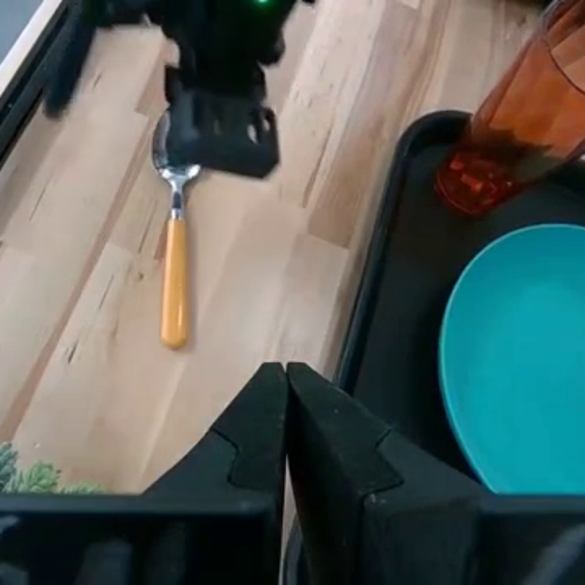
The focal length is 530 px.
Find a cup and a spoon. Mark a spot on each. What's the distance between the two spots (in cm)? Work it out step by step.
Cup: pixel (553, 111), depth ≈ 32.8 cm
Spoon: pixel (174, 325), depth ≈ 38.0 cm
Difference in the image plane ≈ 28.0 cm
Depth difference = 38.0 - 32.8 = 5.2 cm
Distance = √(difference in the image plane² + depth difference²) = √(28.0² + 5.2²) = 28.5 cm
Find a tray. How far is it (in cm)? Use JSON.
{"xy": [426, 241], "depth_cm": 44.0}
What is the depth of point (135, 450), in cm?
35.1
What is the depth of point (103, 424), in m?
0.353
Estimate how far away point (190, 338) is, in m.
0.381
